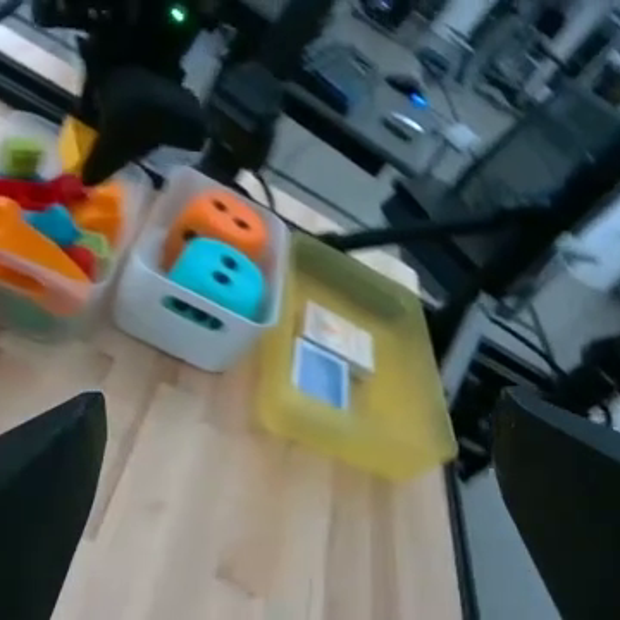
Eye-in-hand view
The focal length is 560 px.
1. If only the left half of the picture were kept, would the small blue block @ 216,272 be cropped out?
no
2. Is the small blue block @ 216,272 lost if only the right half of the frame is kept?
yes
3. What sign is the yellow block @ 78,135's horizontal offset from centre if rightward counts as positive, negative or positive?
negative
